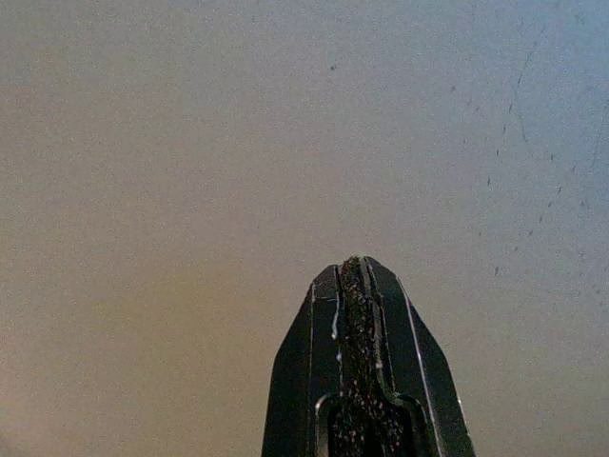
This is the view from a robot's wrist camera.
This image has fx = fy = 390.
**Question:** I'd like the distance from the camera to the point at column 281, row 139. I need it in centimetres.
**Answer:** 21.7 cm.

**Question:** I'd like the distance from the camera to the point at column 558, row 157. I need it in centimetres.
**Answer:** 19.7 cm.

**Question:** I'd like the distance from the camera to the point at column 547, row 369. I need it in centimetres.
**Answer:** 28.7 cm.

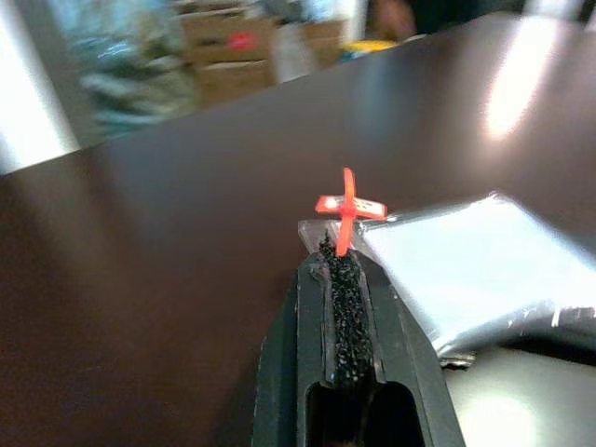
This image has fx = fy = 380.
**Question:** I'd like the distance from the camera to the point at column 347, row 346. I need it in centimetres.
**Answer:** 7.0 cm.

**Question:** I'd like the distance from the camera to the point at column 514, row 378. I need it in centimetres.
**Answer:** 11.1 cm.

**Question:** I'd like the distance from the camera to the point at column 462, row 315. I need it in centimetres.
**Answer:** 11.3 cm.

